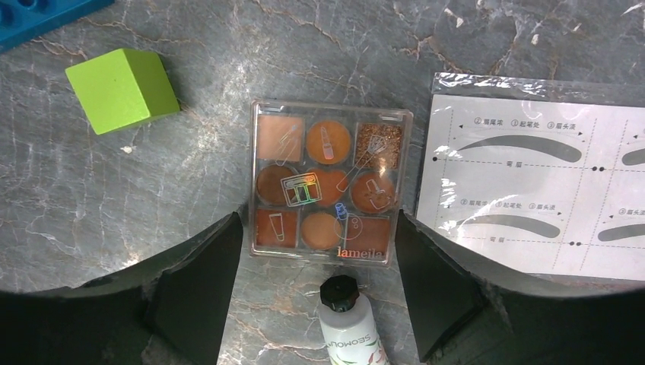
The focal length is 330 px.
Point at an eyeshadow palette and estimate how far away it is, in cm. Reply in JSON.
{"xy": [330, 148], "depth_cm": 14.0}
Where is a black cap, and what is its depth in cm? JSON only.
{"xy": [339, 289], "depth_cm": 14.8}
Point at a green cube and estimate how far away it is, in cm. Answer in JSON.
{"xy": [119, 81], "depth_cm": 11.6}
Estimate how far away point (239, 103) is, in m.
0.14
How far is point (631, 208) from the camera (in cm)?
14.8
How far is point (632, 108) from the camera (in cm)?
13.6
